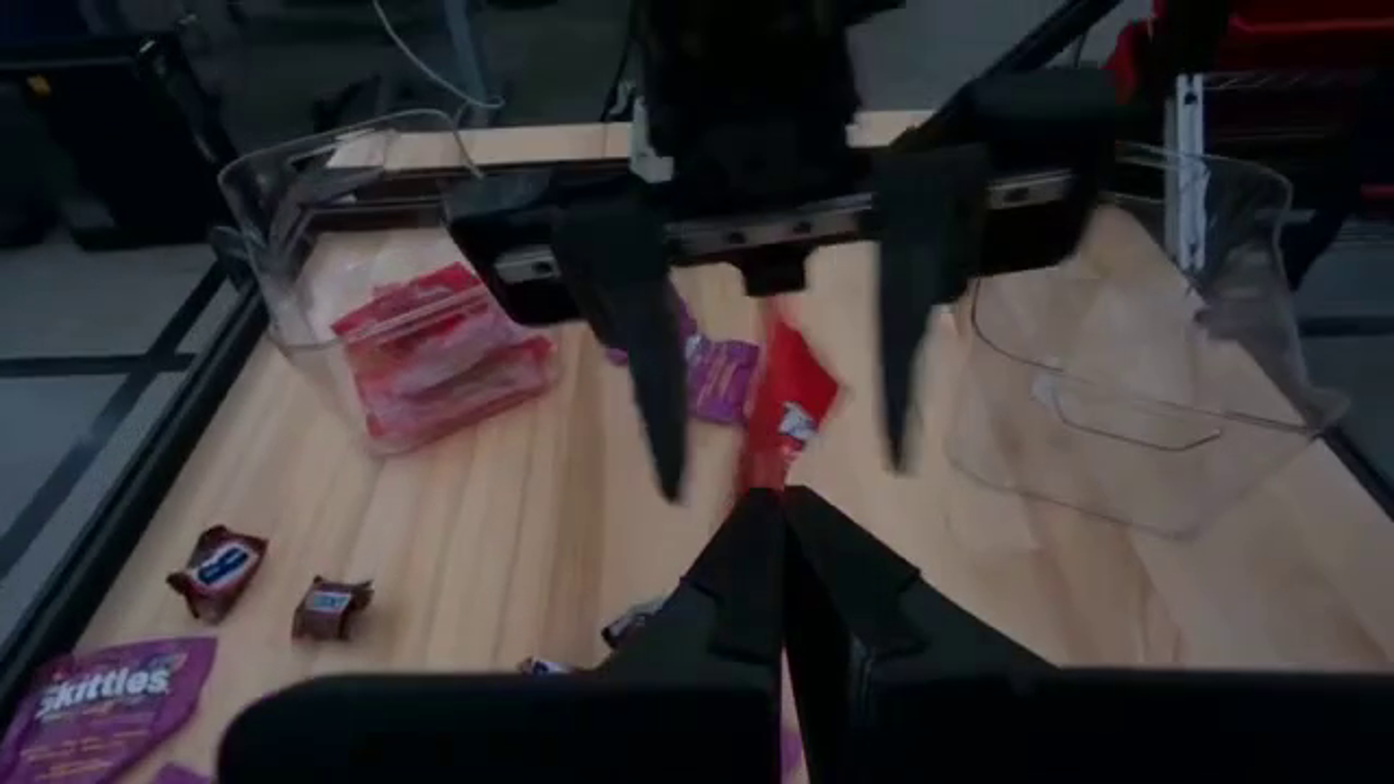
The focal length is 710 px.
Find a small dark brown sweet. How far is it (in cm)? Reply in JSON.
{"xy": [336, 599], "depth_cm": 35.3}
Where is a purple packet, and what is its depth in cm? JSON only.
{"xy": [114, 697], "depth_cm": 33.7}
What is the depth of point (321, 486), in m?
0.433
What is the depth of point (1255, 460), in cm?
34.6
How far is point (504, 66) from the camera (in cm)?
275.8
